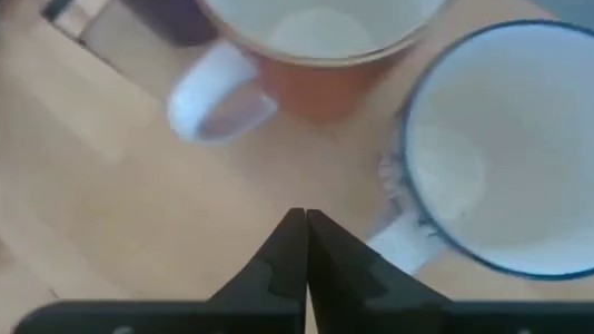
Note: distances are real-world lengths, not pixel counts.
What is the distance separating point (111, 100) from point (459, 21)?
382 mm

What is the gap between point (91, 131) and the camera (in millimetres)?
387

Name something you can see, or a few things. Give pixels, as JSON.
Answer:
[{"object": "reddish-brown mug", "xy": [322, 36]}, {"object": "patterned mug", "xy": [511, 158]}]

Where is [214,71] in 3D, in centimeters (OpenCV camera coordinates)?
(-3.1, -3.5, 13.1)

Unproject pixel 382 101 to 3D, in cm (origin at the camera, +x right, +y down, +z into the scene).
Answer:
(8.8, -6.8, 37.8)

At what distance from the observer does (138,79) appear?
39.3cm

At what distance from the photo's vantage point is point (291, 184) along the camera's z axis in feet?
1.219

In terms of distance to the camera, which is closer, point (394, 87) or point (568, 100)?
point (568, 100)

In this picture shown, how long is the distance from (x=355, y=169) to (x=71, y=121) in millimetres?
318

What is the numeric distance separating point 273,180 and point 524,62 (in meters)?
0.272

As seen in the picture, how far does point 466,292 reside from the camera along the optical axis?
13.86 inches

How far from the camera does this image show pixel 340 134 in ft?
1.234

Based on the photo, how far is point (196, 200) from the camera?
1.225 feet

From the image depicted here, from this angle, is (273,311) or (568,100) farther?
(568,100)

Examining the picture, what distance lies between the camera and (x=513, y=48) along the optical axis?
12.4cm

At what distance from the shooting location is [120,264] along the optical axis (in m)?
0.367

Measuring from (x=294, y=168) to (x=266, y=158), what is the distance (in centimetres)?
3.1

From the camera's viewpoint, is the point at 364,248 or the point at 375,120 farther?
the point at 375,120
